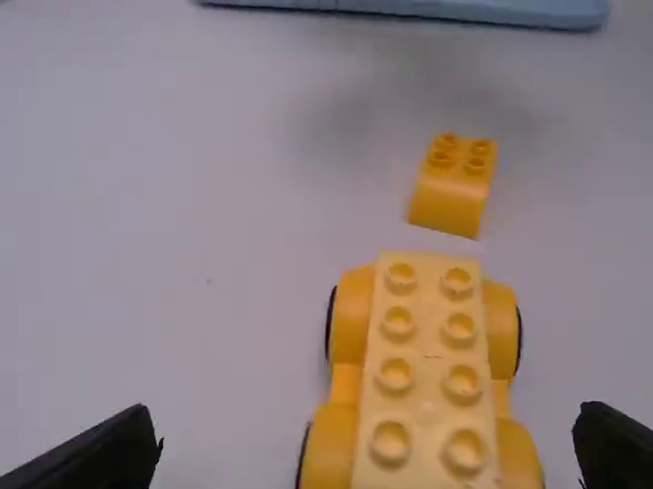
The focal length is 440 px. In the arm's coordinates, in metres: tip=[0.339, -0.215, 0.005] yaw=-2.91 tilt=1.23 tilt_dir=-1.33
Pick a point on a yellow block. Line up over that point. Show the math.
Yellow block: pixel (450, 194)
Spot straight below the gripper: (367, 434)
Offset right in the image: about 0.037 m
Offset up in the image: about 0.117 m
Image right, in the arm's axes = (cos(yaw), sin(yaw)) = (cos(-2.91), sin(-2.91)) = (-0.973, -0.230)
Image up, in the arm's axes = (-sin(yaw), cos(yaw)) = (0.230, -0.973)
Move = offset right * image right + offset up * image up = 0.037 * (-0.973, -0.230) + 0.117 * (0.230, -0.973) = (-0.009, -0.122) m
Target = tip + move = (0.339, -0.215) + (-0.009, -0.122) = (0.330, -0.337) m
Length of the move = sqrt((-0.009)^2 + (-0.122)^2) = 0.122 m
Lined up already (within 0.02 m)? 0.122 >= 0.02, so no
